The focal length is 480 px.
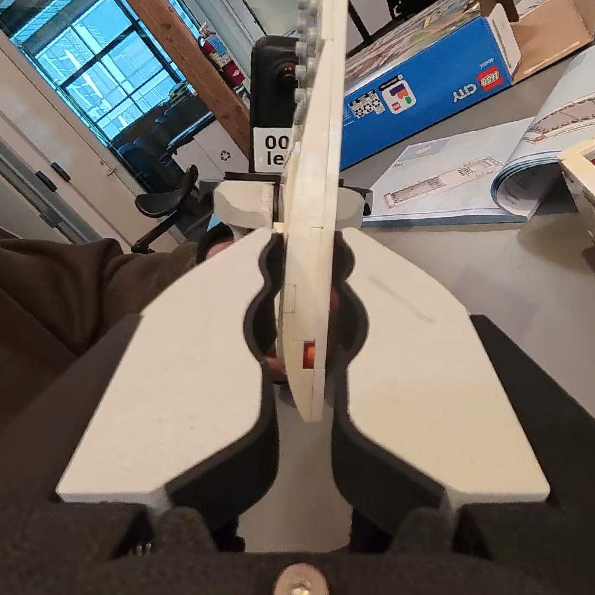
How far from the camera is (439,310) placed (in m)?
0.095

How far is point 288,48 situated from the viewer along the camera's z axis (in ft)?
0.868

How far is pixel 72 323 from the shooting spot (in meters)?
0.426

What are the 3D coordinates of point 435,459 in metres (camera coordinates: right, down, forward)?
(0.020, 0.022, 0.069)

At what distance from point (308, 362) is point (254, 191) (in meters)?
0.089

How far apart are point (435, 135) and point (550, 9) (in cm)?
23.7

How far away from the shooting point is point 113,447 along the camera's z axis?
2.84 inches

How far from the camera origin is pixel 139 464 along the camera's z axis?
70 mm

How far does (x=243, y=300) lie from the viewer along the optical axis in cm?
9.9

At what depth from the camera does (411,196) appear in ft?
1.325

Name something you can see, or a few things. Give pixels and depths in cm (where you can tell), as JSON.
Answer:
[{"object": "grey bench", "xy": [513, 281], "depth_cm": 26.5}, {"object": "open instruction booklet", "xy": [482, 176]}]

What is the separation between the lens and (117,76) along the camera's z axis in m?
4.815

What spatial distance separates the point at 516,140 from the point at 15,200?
3.275 metres

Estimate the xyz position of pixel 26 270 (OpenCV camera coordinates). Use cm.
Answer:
(-23.1, -2.7, 41.7)
